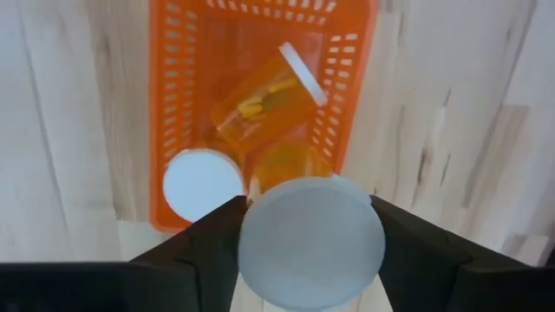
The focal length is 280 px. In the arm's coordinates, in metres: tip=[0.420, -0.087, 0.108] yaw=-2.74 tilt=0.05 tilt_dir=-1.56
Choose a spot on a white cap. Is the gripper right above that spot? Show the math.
White cap: pixel (313, 238)
Where the gripper would land: (304, 205)
Offset right in the picture ≈ -0.001 m
Offset up in the picture ≈ 0.004 m
Picture right, in the arm's axes = (cos(yaw), sin(yaw)) = (cos(-2.74), sin(-2.74)) = (-0.920, -0.391)
Picture up, in the arm's axes = (-sin(yaw), cos(yaw)) = (0.391, -0.920)
Move = offset right × picture right + offset up × picture up = -0.001 × (-0.920, -0.391) + 0.004 × (0.391, -0.920) = (0.002, -0.003) m
New position = tip + move = (0.420, -0.087) + (0.002, -0.003) = (0.422, -0.090) m
Length of the move = √(0.002² + (-0.003)²) = 0.004 m
Lined up (within 0.02 m)? 0.004 < 0.02, so yes
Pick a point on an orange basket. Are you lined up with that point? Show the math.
Orange basket: pixel (217, 37)
Where the gripper would land: (304, 205)
Offset right in the picture ≈ -0.050 m
Offset up in the picture ≈ 0.070 m
Picture right, in the arm's axes = (cos(yaw), sin(yaw)) = (cos(-2.74), sin(-2.74)) = (-0.920, -0.391)
Picture up, in the arm's axes = (-sin(yaw), cos(yaw)) = (0.391, -0.920)
Move = offset right × picture right + offset up × picture up = -0.050 × (-0.920, -0.391) + 0.070 × (0.391, -0.920) = (0.073, -0.045) m
New position = tip + move = (0.420, -0.087) + (0.073, -0.045) = (0.493, -0.132) m
Length of the move = √(0.073² + (-0.045)²) = 0.086 m
Lined up (within 0.02 m)? 0.086 ≥ 0.02, so no
